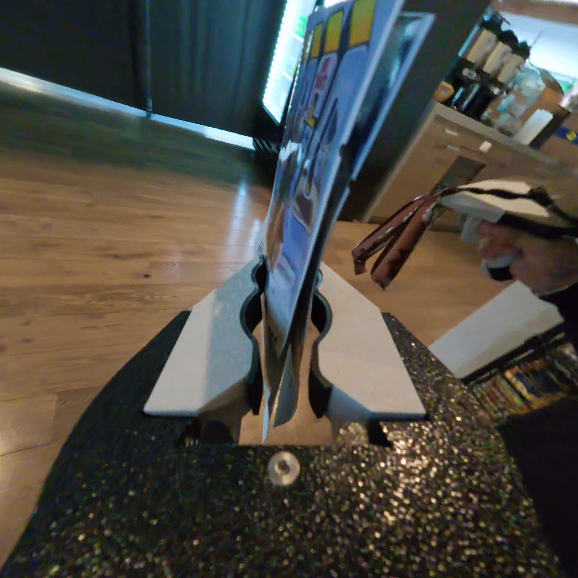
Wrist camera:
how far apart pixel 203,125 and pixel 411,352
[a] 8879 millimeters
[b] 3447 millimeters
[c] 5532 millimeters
b
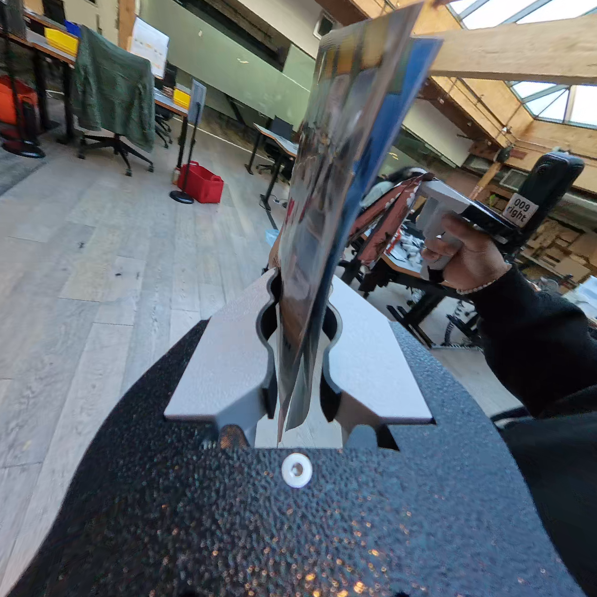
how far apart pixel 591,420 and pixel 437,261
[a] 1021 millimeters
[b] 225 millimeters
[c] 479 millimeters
b
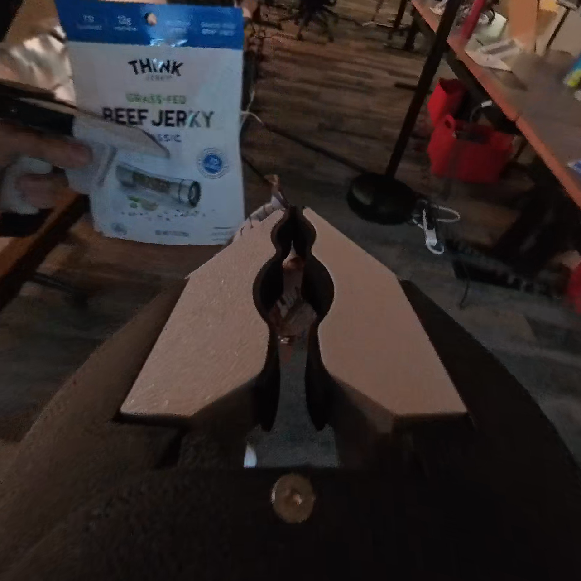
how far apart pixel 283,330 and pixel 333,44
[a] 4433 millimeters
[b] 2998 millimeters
a
